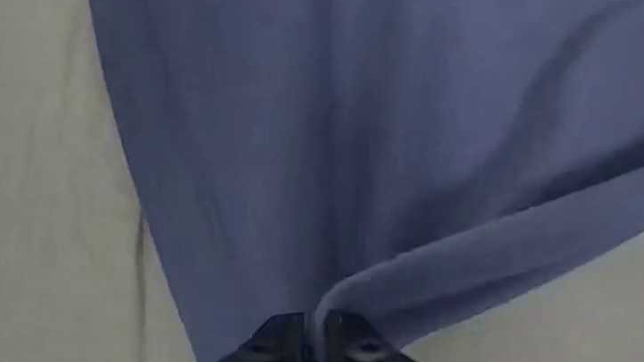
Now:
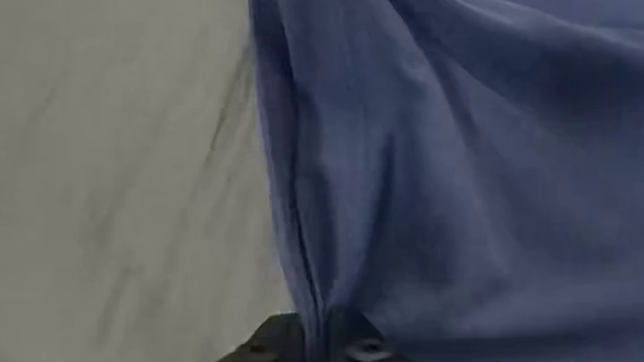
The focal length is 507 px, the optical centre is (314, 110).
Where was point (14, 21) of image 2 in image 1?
out of view
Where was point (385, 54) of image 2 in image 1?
out of view
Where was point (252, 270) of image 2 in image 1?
out of view
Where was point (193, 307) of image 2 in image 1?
out of view
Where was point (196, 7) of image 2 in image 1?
out of view
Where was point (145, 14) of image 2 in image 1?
out of view
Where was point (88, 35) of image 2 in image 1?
out of view
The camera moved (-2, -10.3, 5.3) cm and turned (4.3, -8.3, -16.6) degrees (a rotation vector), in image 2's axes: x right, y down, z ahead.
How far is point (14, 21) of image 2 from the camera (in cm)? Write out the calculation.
Match in image 1: out of view, so can't triangulate
Estimated depth ≈ 15.5 cm
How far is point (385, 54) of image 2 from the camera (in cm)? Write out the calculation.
Match in image 1: out of view, so can't triangulate
Estimated depth ≈ 15.8 cm
